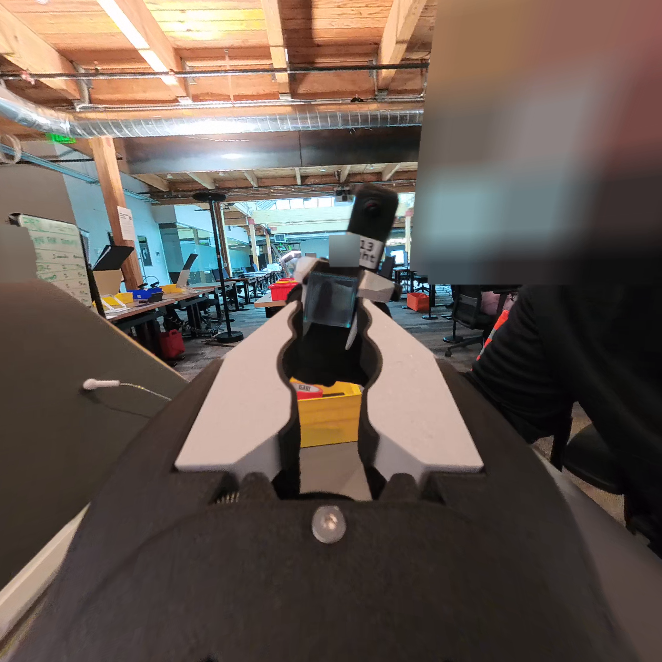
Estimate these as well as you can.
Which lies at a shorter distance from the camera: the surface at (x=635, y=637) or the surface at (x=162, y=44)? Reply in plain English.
It looks like the surface at (x=635, y=637) is nearer.
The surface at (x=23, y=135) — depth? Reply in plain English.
I'd estimate 3.944 metres.
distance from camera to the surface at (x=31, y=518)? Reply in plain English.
About 0.170 metres from the camera.
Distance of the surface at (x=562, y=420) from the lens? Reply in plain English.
Roughly 0.396 metres from the viewpoint.
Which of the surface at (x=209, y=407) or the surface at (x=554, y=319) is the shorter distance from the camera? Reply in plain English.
Going with the surface at (x=209, y=407).
